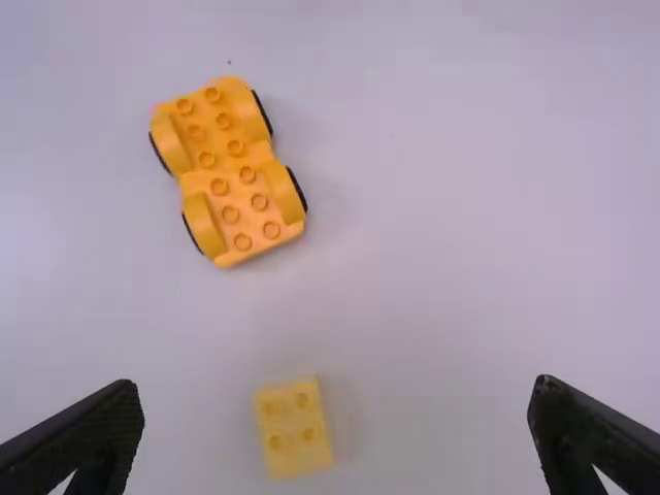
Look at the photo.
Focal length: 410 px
the yellow two-by-two block at (294, 427) z distance from camera ... 7.7 inches.
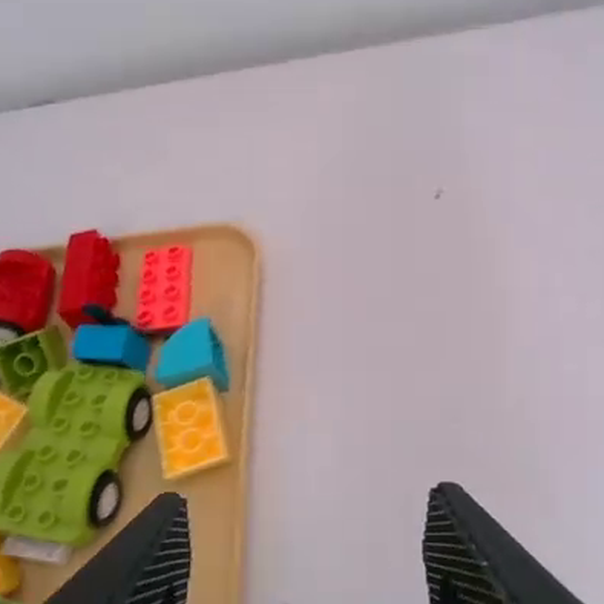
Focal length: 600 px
the yellow-orange block at (192, 428) z distance from camera ... 12.1 inches.
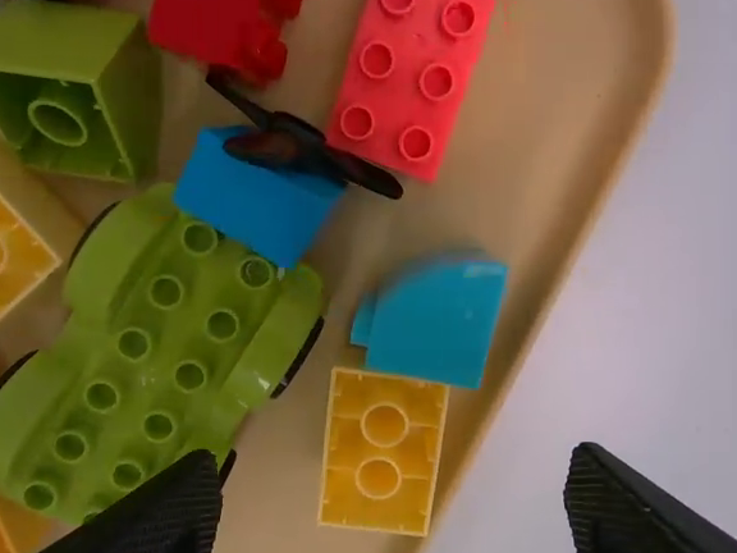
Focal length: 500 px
the small yellow block at (383, 452) z distance from camera ... 5.5 inches.
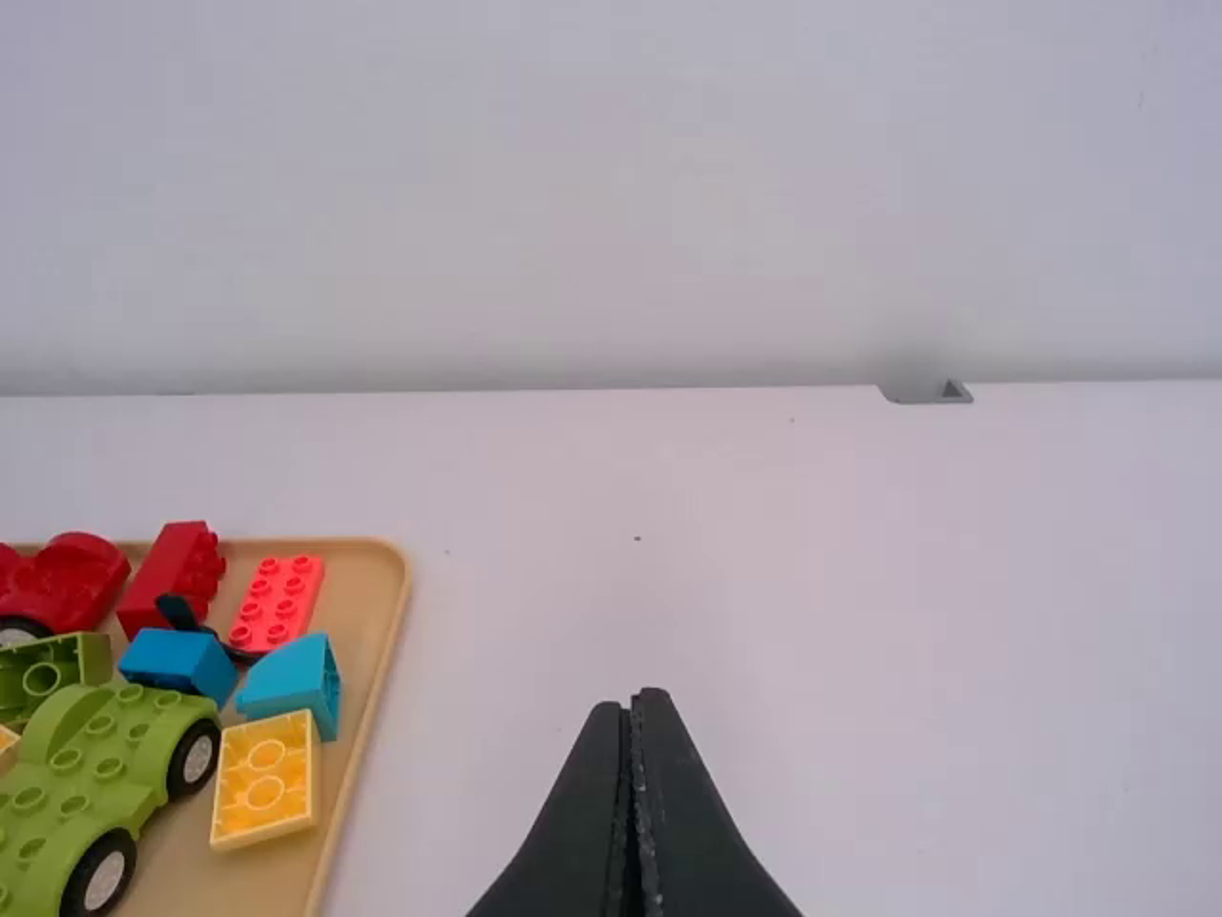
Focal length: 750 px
the yellow block at (264, 780) z distance from camera ... 10.5 inches.
